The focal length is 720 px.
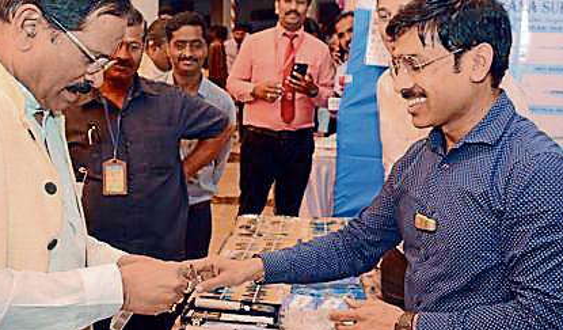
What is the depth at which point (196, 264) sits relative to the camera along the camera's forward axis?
1858 mm

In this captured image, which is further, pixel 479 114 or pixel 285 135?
pixel 285 135

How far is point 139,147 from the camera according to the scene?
100 inches

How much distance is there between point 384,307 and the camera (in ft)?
5.21

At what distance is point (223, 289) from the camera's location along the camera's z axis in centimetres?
206

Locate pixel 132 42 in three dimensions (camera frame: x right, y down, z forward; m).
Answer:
(-0.54, -0.44, 2.61)

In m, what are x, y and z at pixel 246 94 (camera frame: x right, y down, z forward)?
(-0.22, -0.43, 4.43)

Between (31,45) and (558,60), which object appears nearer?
(31,45)

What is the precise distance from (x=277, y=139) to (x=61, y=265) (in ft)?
10.1

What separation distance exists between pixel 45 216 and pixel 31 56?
279 millimetres

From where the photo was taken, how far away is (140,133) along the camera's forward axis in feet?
8.38

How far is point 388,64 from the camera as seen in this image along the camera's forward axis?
3215mm

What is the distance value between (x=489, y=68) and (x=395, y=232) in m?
0.52

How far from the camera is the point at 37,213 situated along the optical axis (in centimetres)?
124

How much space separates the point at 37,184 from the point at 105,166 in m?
1.26

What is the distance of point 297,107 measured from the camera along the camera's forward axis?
4383 mm

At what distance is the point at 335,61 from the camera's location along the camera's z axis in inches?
225

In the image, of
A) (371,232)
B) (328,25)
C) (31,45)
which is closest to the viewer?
(31,45)

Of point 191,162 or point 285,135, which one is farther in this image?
point 285,135

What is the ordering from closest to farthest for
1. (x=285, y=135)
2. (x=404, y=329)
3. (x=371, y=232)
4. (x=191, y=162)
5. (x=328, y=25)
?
(x=404, y=329) → (x=371, y=232) → (x=191, y=162) → (x=285, y=135) → (x=328, y=25)

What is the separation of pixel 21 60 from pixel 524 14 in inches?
97.6

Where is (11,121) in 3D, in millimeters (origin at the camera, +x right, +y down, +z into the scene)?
(-461, -74, 1230)

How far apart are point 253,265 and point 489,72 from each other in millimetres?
771
